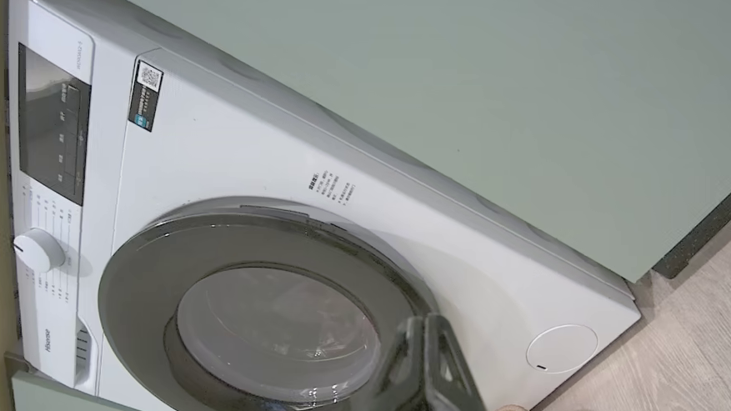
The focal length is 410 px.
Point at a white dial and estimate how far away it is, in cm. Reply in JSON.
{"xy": [39, 251], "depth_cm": 50.9}
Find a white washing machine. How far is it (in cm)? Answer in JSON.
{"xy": [239, 236], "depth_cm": 46.1}
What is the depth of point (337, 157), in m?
0.44
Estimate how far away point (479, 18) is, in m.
0.37
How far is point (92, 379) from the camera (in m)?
0.64
